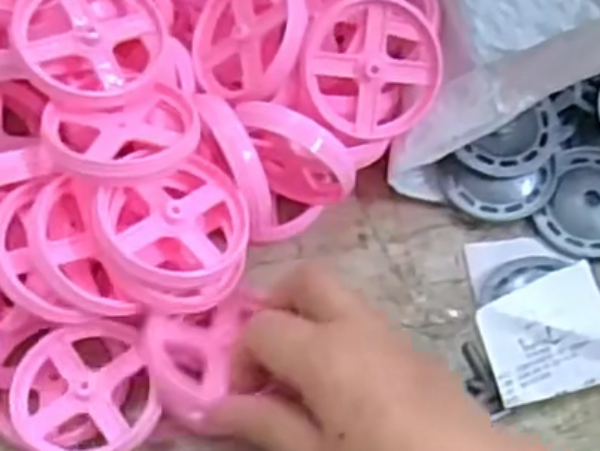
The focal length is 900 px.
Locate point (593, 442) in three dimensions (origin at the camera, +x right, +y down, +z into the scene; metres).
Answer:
(0.126, 0.093, 0.377)

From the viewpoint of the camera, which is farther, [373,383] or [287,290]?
[287,290]

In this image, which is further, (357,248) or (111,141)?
(357,248)

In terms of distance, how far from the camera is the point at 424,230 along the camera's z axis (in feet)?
1.454

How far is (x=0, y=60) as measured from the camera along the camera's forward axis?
0.399 metres

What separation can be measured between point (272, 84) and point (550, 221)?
149 millimetres

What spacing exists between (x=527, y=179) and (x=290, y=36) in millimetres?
135

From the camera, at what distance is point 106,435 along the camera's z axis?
0.374 m

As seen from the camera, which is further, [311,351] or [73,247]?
[73,247]

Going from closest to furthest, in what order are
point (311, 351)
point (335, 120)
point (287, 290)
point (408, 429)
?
point (408, 429) < point (311, 351) < point (287, 290) < point (335, 120)

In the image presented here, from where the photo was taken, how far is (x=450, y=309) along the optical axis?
41.8cm

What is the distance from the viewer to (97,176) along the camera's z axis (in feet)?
1.233

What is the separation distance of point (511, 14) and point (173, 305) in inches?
8.01

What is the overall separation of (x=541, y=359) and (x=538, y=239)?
0.240ft

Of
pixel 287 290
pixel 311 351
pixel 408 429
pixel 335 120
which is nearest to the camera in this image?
pixel 408 429

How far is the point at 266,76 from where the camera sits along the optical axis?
1.378 feet

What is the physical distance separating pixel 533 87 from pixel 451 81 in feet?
0.125

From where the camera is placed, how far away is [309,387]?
1.075ft

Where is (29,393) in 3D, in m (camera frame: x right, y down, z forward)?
(-0.119, 0.074, 0.400)

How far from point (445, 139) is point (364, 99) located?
4.3 centimetres

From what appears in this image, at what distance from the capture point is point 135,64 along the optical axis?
0.402 m

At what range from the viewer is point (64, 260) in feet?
1.237

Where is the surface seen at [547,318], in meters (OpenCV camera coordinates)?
(0.105, 0.040, 0.378)
